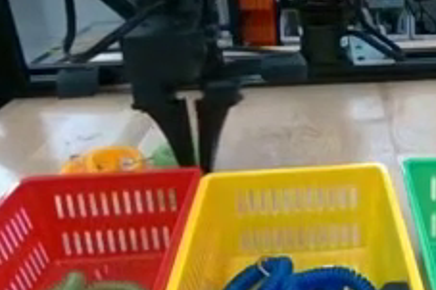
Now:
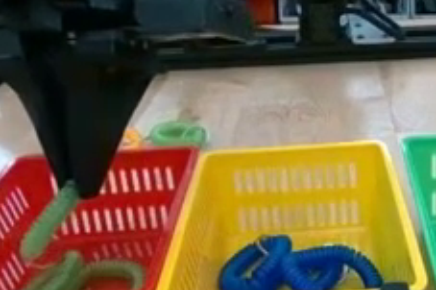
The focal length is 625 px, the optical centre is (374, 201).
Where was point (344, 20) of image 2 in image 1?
[345, 41]
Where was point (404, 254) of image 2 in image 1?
[403, 276]
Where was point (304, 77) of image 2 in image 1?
[305, 98]
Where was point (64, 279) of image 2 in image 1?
out of view
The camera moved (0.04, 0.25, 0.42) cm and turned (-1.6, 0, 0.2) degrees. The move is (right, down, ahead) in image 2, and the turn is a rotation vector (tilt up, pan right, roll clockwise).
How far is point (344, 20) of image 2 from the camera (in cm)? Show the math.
In image 1: (345, 41)
Lens distortion: small
Without the rotation = (345, 41) rotated by (1.6, 0, -0.2) degrees = (344, 22)
Shift in y = 22 - 20 = 2 px, too small to triangulate
Depth ≈ 72.1 cm
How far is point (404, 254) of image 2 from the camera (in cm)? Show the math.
In image 1: (403, 276)
Lens distortion: small
Without the rotation = (403, 276) rotated by (1.6, 0, -0.2) degrees = (403, 258)
Shift in y = 258 - 254 = 4 px, too small to triangulate
Depth ≈ 28.4 cm
